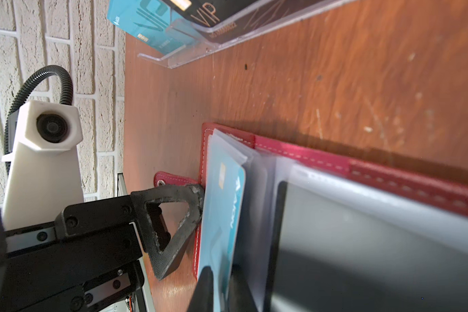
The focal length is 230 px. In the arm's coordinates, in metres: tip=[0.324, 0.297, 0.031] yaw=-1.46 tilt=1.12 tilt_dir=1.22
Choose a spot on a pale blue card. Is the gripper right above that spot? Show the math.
Pale blue card: at (225, 172)
Going straight down, the gripper lands at: (220, 277)
Error right in the image ≈ -0.008 m (measured in the arm's xy plane; from this camera angle, the point appears right of the landing spot)
Error up in the image ≈ 0.040 m
Image right, in the arm's axes = (cos(yaw), sin(yaw)) = (cos(-1.46), sin(-1.46)) = (0.111, -0.994)
Image up, in the arm's axes = (-sin(yaw), cos(yaw)) = (0.994, 0.111)
Move = error right * image right + error up * image up = -0.008 * (0.111, -0.994) + 0.040 * (0.994, 0.111) = (0.039, 0.012) m
Goal = tip + move = (0.324, 0.297) + (0.039, 0.012) = (0.363, 0.309) m
Distance to move = sqrt(0.039^2 + 0.012^2) = 0.041 m
Lined up (within 0.02 m)? 0.041 >= 0.02, so no
